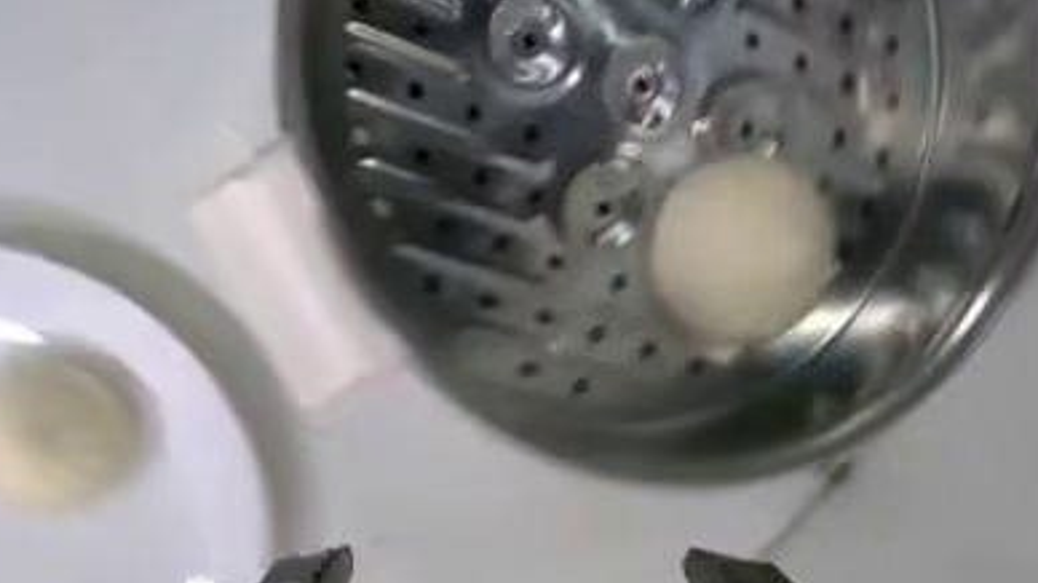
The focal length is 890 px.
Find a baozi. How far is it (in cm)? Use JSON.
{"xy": [739, 244], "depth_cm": 34.6}
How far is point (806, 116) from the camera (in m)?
0.375
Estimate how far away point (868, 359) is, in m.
0.347
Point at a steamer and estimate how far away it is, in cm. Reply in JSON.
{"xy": [498, 159], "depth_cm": 35.3}
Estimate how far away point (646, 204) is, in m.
0.368
